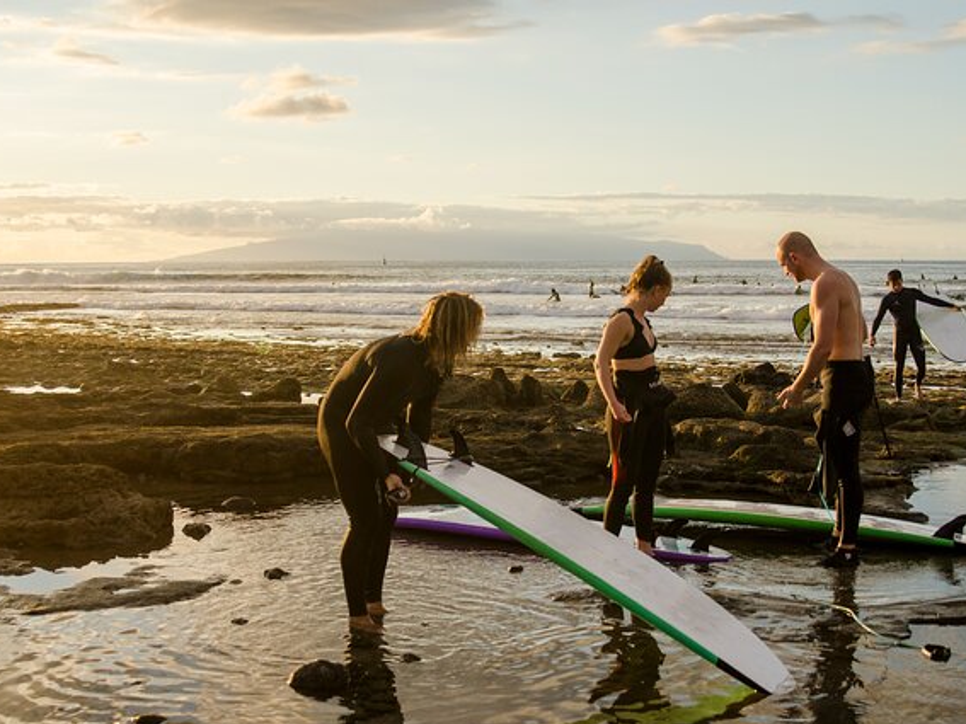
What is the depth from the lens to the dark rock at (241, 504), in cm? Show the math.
Edge pixels: (221, 502), (257, 506)
True size across the line of sight ≈ 31.3 cm
Size in the image = sqrt((257 - 221)^2 + (506 - 502)^2) = 36 px
Focal length ≈ 1200 px
Depth = focal length * true size / size in the image = 1200 * 31.3 / 36 = 1043.3 cm
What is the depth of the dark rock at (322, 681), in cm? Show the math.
Edge pixels: (288, 680), (348, 680)
True size across the line of sight ≈ 28.4 cm
Size in the image = 348 - 288 = 60 px
Depth = focal length * true size / size in the image = 1200 * 28.4 / 60 = 568.0 cm
